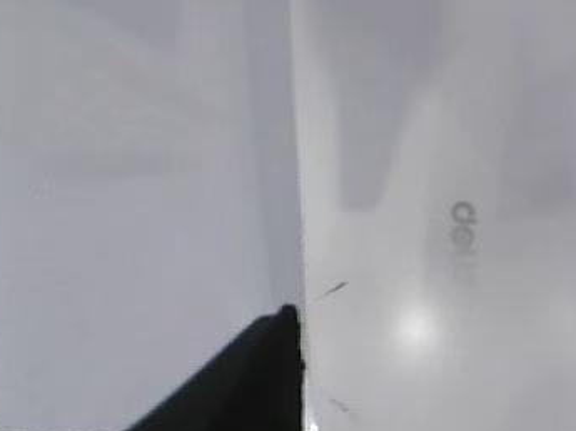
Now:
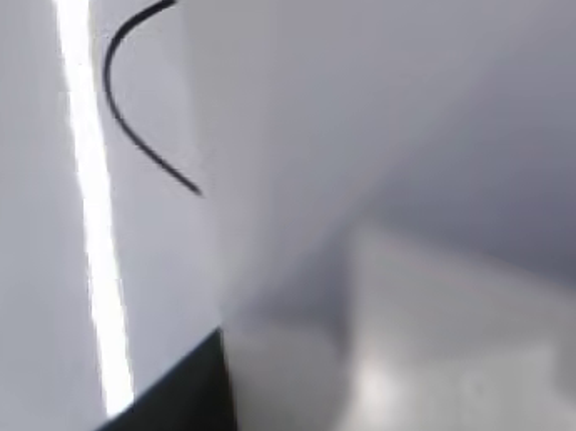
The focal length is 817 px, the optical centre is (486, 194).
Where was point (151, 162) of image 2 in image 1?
out of view
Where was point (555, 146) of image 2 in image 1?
out of view
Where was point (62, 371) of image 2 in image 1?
out of view
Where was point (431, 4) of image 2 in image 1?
out of view
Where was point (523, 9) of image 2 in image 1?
out of view
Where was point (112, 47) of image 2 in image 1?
out of view
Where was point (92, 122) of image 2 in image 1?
out of view
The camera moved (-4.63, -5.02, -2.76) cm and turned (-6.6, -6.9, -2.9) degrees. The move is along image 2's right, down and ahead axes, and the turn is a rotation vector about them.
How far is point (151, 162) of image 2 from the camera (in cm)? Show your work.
In image 1: out of view, so can't triangulate
Depth by eye ≈ 21.7 cm
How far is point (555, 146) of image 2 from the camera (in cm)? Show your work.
In image 1: out of view, so can't triangulate
Depth by eye ≈ 8.8 cm
